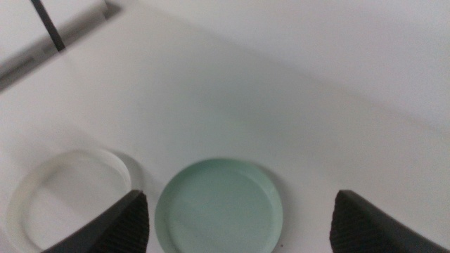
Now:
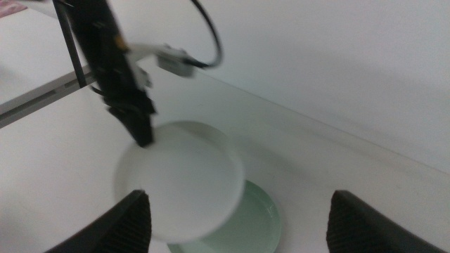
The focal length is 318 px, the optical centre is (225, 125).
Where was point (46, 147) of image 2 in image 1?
[24, 127]
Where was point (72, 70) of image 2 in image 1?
[46, 33]
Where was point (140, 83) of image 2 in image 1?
moved
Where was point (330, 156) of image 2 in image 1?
[337, 127]
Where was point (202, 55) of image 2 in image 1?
[192, 11]
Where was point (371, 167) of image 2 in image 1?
[382, 139]
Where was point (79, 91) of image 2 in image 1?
[57, 59]
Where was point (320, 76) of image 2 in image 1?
[327, 36]
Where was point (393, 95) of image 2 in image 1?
[411, 58]
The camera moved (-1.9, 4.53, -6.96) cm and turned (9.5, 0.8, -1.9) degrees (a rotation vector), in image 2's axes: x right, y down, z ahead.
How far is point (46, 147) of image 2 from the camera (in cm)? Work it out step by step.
Same point in image 1: (24, 127)
Lens distortion: small
Corrected for the turn = (24, 127) rotated by (-9.5, -0.8, 1.9) degrees = (14, 174)
Parallax in x = 14 − 46 = -32 px
Pixels from centre = 14 − 225 = -211 px
Depth = (focal length × move right − pixels from centre × move ahead) / parallax = (318 × (-1.9) − (-211) × (-6.96)) / (-32) = (-604.2 − 1468.56) / (-32) = -2072.76 / (-32) = 64.8 cm
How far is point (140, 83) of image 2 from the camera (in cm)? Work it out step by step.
Same point in image 1: it moved, so can't triangulate
Depth by eye ≈ 42.9 cm
